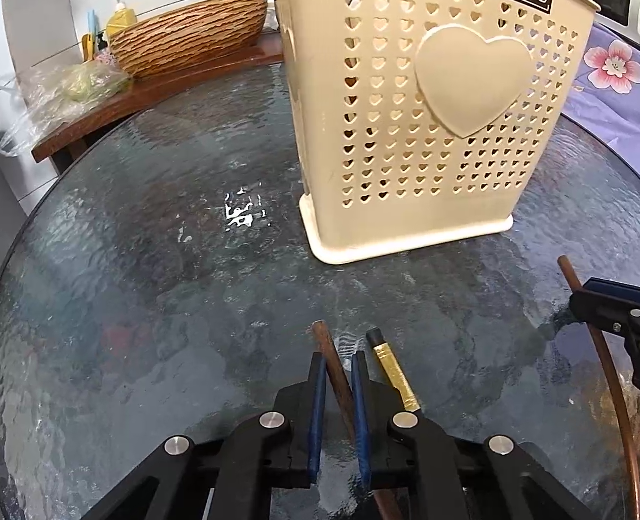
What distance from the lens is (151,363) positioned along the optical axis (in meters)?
0.134

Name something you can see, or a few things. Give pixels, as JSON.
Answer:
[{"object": "chopstick", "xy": [329, 356]}]

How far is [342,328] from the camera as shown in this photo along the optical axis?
0.467ft

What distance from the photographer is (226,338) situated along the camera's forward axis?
0.465ft

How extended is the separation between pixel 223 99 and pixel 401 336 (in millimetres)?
372

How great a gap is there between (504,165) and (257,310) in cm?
14.7

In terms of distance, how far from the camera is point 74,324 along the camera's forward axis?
15.0 cm

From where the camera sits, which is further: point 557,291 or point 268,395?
point 557,291

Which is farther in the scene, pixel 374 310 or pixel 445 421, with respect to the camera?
pixel 374 310

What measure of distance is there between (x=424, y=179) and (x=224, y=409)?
13.7cm

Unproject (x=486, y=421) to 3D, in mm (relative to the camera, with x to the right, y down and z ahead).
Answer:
(71, 69, 107)

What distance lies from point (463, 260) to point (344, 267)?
69 mm

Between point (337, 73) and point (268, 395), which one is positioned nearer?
point (337, 73)

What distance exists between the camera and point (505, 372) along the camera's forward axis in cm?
12.0

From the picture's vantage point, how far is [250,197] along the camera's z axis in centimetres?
21.0

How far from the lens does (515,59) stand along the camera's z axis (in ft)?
0.281

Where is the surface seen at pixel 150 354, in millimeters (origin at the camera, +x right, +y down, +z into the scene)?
(-88, 46, 137)

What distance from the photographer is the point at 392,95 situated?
0.319ft
